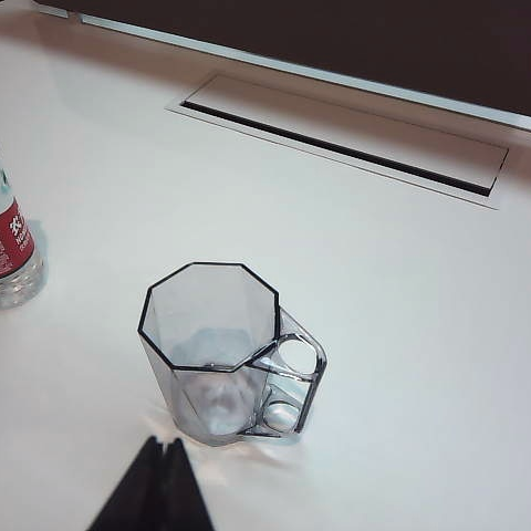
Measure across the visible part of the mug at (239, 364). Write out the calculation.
True size ~ 12.5 cm
Endpoints: (198, 262), (269, 436)
Apparent size = sqrt((269 - 198)**2 + (436 - 262)**2) = 188 px
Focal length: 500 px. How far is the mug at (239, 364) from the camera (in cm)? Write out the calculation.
Depth = focal length * true size / apparent size = 500 * 12.5 / 188 = 33.2 cm
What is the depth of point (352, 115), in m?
0.61
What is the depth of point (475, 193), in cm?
50.4
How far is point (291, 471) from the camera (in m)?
0.32
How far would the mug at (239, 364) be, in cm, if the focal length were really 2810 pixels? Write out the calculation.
Depth = focal length * true size / apparent size = 2810 * 12.5 / 188 = 186.8 cm
